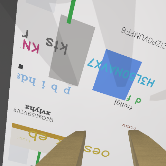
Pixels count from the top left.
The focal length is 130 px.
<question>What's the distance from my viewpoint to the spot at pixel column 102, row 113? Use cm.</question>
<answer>That's 12.8 centimetres.</answer>
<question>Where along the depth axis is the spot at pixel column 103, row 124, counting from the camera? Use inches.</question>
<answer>Roughly 5.2 inches from the viewpoint.</answer>
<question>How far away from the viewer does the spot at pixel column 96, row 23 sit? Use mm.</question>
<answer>Somewhere near 100 millimetres.</answer>
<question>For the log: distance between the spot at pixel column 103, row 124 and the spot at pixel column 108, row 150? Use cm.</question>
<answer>About 3.6 centimetres apart.</answer>
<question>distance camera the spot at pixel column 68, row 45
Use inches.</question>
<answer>Approximately 4.3 inches.</answer>
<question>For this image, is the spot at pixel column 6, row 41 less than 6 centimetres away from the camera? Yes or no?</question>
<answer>No.</answer>
